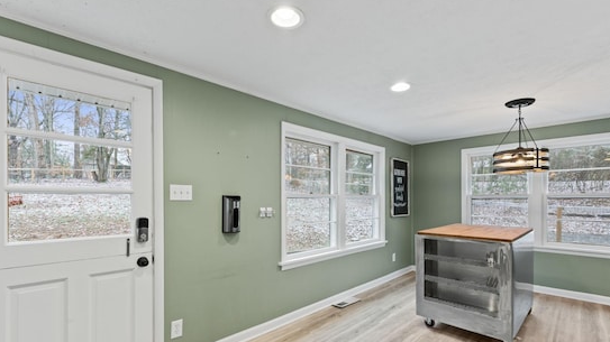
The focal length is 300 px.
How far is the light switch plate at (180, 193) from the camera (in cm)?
236.1
